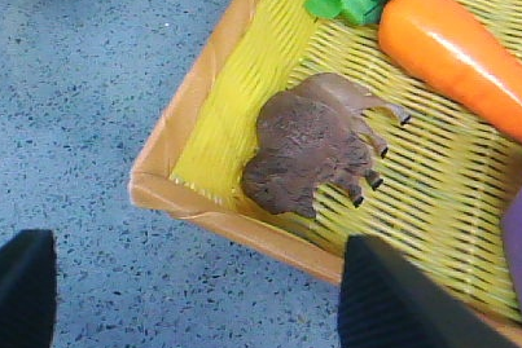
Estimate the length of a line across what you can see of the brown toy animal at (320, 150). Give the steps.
Actual size: about 5.8 cm
Edges: (256, 123), (380, 176)
Apparent size = sqrt((380 - 256)^2 + (176 - 123)^2) = 135 px
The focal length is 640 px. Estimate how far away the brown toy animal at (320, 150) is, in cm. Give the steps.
Depth = focal length * actual size / apparent size = 640 * 5.8 / 135 = 27.5 cm
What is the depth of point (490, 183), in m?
0.307
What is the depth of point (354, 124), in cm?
29.7
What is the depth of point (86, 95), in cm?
34.1
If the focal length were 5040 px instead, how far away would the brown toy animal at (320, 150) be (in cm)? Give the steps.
Depth = focal length * actual size / apparent size = 5040 * 5.8 / 135 = 216.5 cm
